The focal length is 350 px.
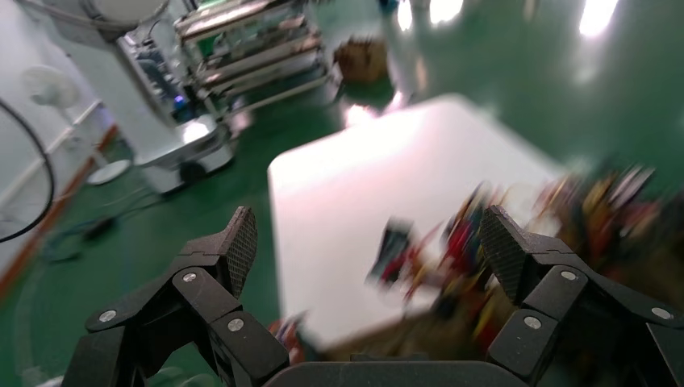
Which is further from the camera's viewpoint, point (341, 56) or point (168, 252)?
point (341, 56)

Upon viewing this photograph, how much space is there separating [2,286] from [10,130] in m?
1.50

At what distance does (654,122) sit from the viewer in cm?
180.8

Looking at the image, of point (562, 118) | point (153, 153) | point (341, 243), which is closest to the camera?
point (341, 243)

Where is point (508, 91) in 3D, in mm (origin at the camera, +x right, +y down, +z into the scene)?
(1121, -725, 2393)

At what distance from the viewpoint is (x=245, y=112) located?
3.96 m

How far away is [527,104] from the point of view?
2.22 meters

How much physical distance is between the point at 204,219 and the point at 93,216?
1.36 m

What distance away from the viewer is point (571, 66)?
2420 mm

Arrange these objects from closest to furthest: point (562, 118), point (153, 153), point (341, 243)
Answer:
1. point (341, 243)
2. point (562, 118)
3. point (153, 153)

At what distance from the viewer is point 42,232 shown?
3.18 m

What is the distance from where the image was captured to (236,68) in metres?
3.75

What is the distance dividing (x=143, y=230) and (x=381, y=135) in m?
2.44

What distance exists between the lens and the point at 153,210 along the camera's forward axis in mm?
2920

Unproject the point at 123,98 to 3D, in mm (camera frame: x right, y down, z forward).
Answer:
(-1588, -709, 2507)

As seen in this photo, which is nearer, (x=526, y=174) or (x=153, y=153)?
(x=526, y=174)

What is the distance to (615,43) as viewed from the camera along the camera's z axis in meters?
2.47

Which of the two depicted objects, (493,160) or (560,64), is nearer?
(493,160)

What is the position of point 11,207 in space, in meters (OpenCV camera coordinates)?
(-2.893, 0.089, 3.028)

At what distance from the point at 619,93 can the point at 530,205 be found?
195.5cm

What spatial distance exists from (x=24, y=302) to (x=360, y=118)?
2816mm

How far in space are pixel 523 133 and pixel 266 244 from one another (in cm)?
165.2

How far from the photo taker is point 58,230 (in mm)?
3136
